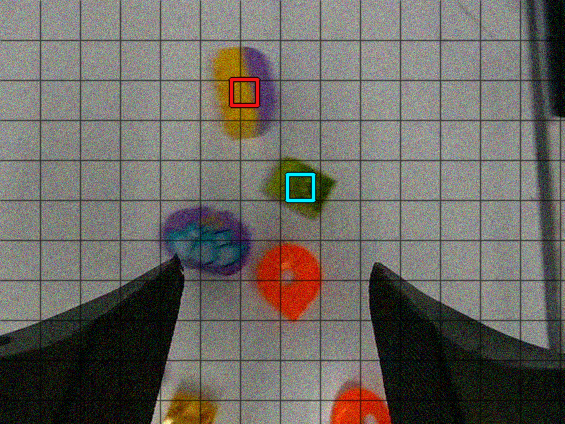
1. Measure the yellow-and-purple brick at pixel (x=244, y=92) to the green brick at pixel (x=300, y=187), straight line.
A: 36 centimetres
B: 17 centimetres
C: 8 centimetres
C
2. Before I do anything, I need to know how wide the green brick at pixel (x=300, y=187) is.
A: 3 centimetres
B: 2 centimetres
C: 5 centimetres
C
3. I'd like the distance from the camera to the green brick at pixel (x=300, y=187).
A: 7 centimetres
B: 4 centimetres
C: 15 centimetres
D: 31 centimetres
D
